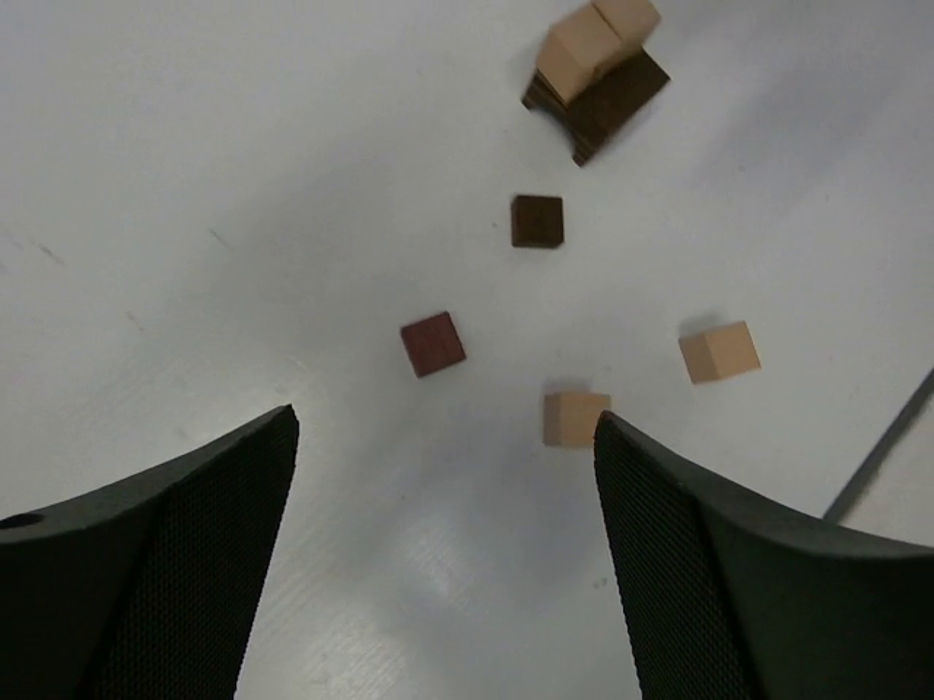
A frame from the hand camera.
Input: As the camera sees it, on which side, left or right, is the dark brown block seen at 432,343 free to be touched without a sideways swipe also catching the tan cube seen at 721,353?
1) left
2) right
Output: 1
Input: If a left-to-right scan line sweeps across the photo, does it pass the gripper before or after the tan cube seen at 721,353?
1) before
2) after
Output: 1
